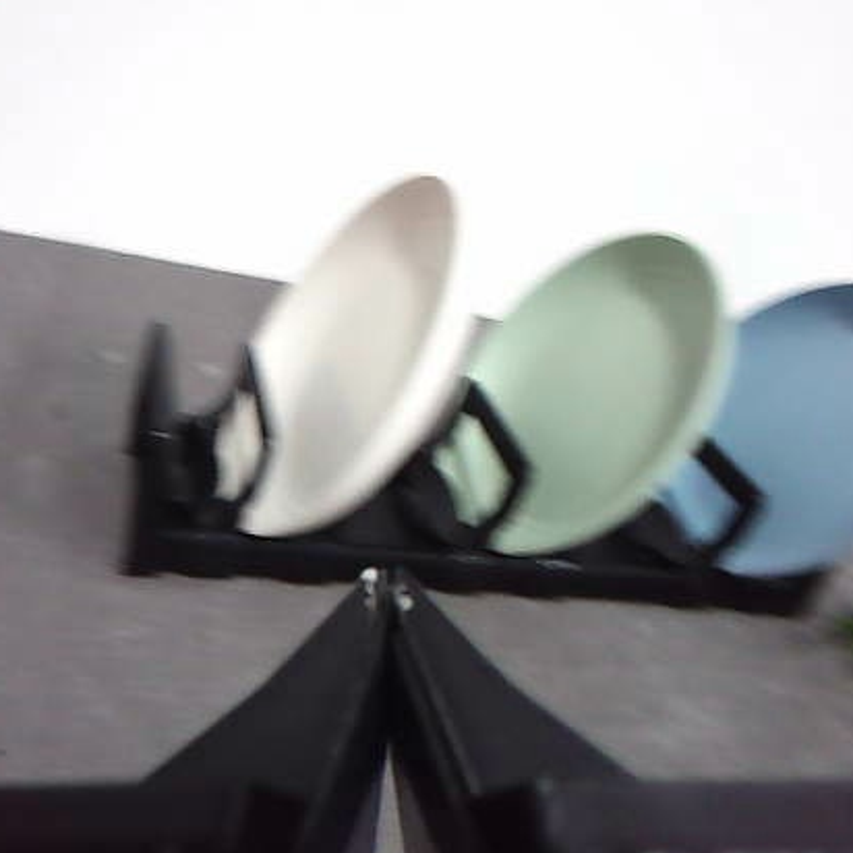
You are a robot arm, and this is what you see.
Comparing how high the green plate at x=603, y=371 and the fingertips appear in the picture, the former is higher.
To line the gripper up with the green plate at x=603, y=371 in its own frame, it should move 13 centimetres to the right and 9 centimetres down.
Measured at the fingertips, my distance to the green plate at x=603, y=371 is 43 centimetres.
